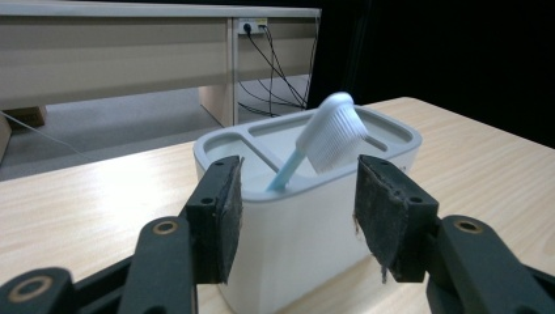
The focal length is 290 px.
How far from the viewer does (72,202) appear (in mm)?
279

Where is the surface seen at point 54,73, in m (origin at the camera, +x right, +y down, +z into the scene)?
(-0.926, -0.346, 1.168)

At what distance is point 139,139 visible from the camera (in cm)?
165.1

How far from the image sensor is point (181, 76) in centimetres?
144.3

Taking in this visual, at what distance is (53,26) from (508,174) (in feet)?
4.81

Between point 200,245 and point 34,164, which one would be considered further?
point 34,164

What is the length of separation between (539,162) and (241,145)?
1.495ft

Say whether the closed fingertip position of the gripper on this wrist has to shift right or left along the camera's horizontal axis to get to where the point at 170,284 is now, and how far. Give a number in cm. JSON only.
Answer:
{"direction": "left", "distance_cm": 2.9}

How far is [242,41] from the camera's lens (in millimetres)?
1514

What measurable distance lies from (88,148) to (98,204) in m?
1.51

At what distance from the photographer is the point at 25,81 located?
3.724ft

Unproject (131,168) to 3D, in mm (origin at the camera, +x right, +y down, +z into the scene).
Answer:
(-173, 13, 336)

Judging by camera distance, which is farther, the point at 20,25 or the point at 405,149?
the point at 20,25

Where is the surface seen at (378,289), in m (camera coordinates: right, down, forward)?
(0.079, 0.103, 0.219)

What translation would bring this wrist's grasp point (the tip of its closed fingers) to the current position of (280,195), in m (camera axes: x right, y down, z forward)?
(-0.008, 0.011, 0.020)

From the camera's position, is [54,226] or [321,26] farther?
[321,26]

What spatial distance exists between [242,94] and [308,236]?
6.794 feet

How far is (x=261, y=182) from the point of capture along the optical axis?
0.19 m

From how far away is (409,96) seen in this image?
122.0cm

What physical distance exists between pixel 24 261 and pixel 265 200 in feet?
0.72

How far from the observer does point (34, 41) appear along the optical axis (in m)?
1.08

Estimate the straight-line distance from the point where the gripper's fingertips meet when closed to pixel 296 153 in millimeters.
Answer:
11

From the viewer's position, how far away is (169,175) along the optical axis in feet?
1.07

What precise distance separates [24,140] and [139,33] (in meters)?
0.96

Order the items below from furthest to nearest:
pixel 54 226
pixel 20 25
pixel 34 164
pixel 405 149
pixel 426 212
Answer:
pixel 34 164 > pixel 20 25 > pixel 54 226 > pixel 405 149 > pixel 426 212

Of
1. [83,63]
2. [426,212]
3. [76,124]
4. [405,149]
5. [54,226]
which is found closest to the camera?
[426,212]

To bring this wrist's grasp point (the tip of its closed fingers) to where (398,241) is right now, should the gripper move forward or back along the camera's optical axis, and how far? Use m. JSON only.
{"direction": "back", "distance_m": 0.040}
